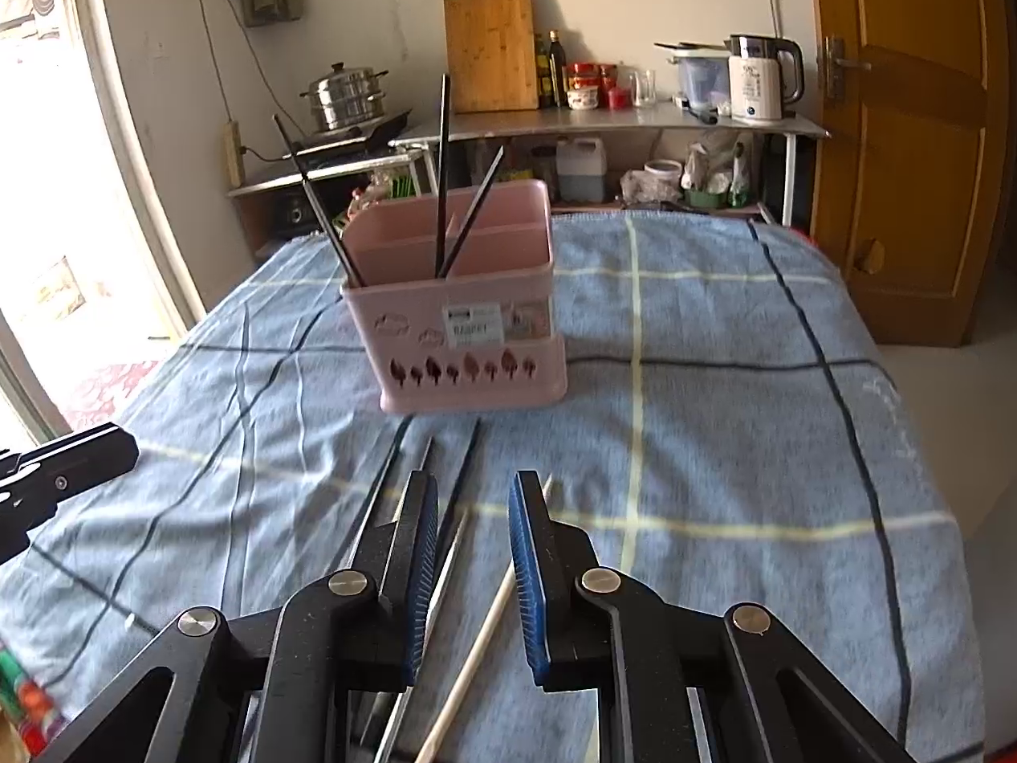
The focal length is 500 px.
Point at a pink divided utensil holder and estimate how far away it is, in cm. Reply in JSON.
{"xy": [469, 340], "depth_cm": 34.3}
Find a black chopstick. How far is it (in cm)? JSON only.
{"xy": [340, 250], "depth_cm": 33.5}
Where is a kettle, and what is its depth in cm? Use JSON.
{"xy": [759, 90], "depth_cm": 92.2}
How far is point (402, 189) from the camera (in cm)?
142.2
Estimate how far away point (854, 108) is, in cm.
90.7
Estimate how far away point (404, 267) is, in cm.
35.9
